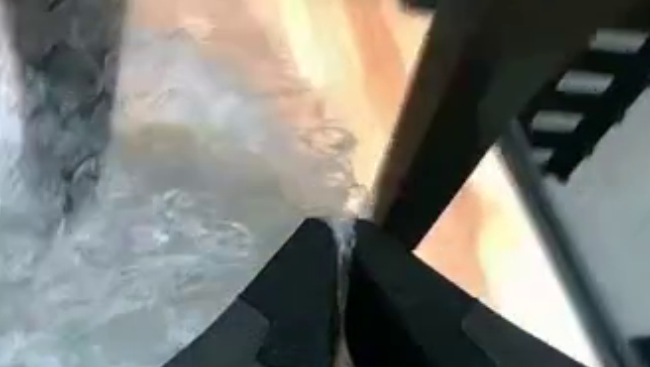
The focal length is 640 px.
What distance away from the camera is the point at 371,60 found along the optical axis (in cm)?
35.9

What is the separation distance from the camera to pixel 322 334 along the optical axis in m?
0.069

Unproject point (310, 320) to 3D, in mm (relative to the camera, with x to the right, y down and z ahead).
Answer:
(-2, 15, 70)

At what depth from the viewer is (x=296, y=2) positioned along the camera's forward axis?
14.77 inches

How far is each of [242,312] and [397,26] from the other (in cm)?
33.9

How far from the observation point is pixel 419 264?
0.087m

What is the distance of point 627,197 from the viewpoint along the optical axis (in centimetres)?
159.4

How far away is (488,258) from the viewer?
0.294 m

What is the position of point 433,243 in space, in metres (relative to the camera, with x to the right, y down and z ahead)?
(0.047, 0.026, 0.291)

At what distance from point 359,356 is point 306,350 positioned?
29mm

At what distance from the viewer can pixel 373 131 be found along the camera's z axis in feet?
1.057

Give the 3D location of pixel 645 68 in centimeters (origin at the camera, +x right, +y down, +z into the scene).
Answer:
(22.6, -8.2, 46.3)

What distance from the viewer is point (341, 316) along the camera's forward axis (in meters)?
0.093

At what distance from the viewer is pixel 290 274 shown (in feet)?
0.271
